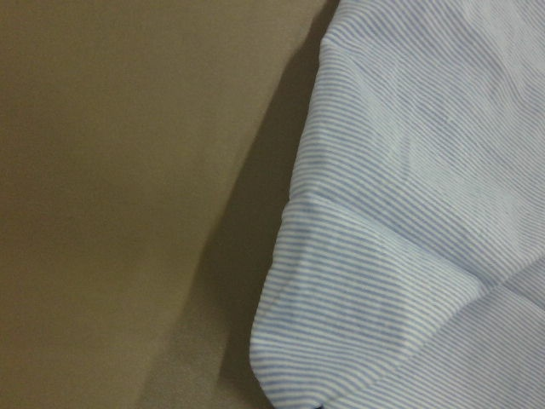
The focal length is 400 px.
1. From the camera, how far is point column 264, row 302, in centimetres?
16.3 cm, roughly.
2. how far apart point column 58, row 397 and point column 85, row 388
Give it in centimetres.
It comes to 0.9 cm.
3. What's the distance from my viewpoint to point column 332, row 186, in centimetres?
Close to 16.7 cm.
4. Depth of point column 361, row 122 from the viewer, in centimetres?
I'd say 17.3 cm.
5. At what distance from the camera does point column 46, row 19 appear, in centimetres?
Roughly 13.5 cm from the viewpoint.
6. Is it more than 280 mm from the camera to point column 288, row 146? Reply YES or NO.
NO
